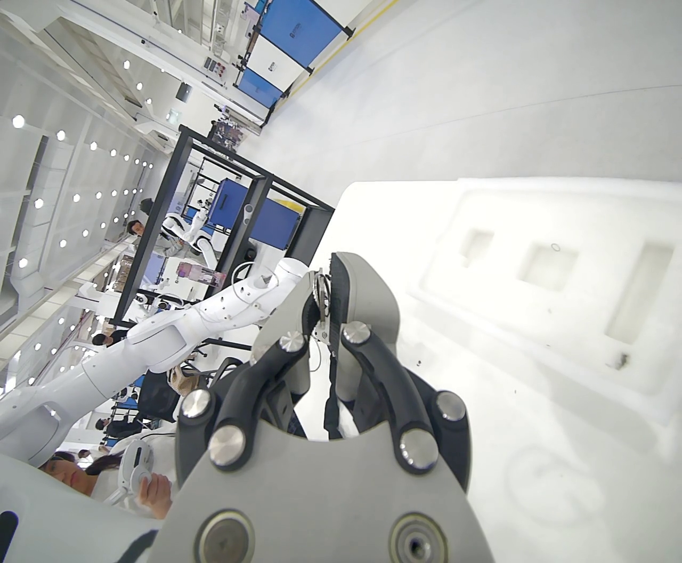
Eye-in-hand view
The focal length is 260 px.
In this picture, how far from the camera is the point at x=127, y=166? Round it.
5.00 m or so.
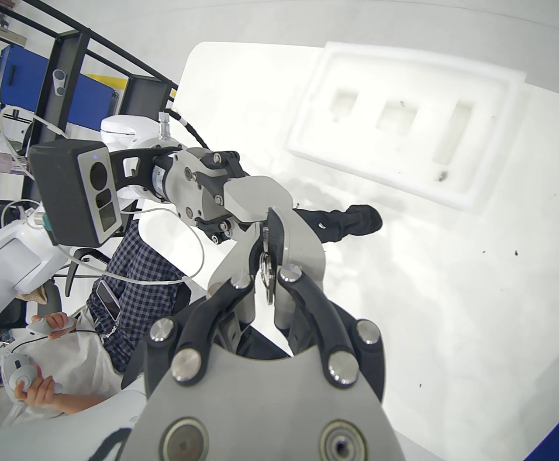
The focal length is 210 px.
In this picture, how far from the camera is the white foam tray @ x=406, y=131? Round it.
0.32 m or so.
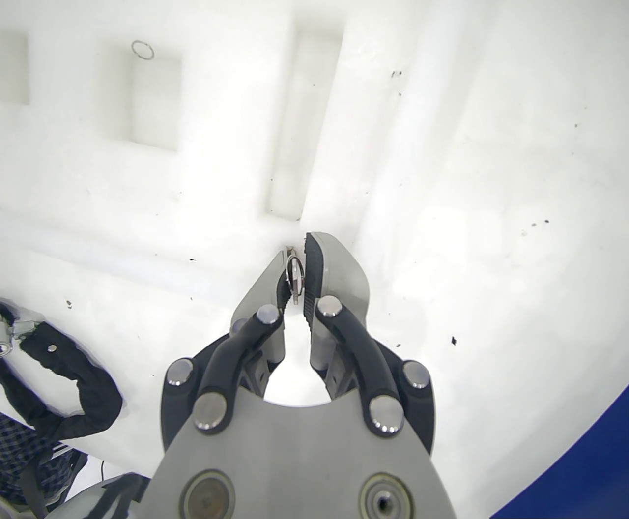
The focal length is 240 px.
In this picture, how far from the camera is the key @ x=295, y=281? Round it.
0.12 m or so.
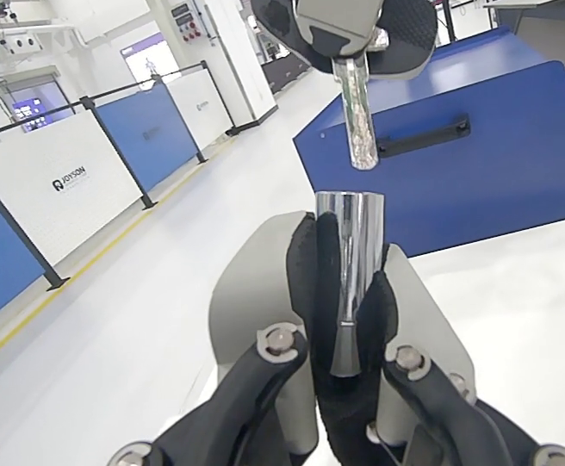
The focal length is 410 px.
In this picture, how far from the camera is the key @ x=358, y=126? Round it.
0.13 m or so.
